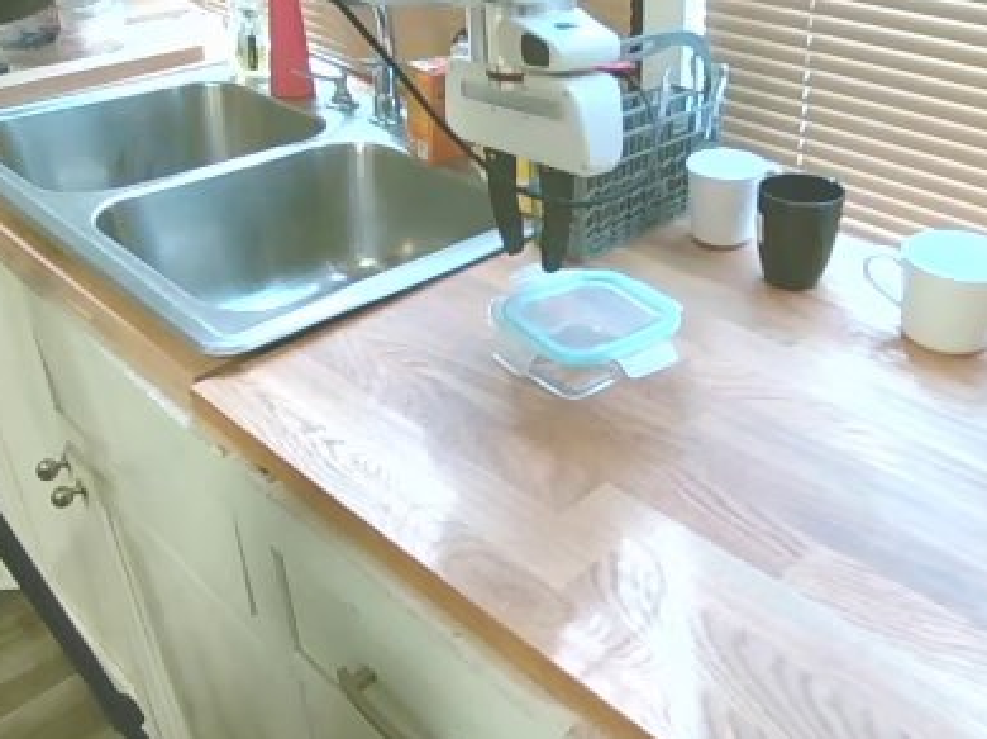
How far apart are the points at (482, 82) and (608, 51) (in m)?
0.139
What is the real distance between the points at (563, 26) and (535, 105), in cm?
6.9
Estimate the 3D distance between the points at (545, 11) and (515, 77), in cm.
5.8
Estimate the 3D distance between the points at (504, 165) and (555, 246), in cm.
8.4
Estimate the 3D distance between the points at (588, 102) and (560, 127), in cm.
3.7
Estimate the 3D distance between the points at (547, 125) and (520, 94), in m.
0.043
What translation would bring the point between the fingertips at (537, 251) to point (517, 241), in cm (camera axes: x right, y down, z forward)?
-1.9, -1.0, 1.0
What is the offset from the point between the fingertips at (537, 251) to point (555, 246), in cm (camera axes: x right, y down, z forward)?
1.7, -0.2, -2.8
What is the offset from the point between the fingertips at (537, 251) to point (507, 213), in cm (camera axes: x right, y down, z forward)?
-2.7, -3.4, 0.0
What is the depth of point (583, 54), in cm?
73.1
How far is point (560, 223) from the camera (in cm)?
83.6
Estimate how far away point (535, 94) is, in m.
0.782
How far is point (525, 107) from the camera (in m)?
0.794
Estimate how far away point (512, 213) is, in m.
0.870
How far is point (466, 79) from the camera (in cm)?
85.4
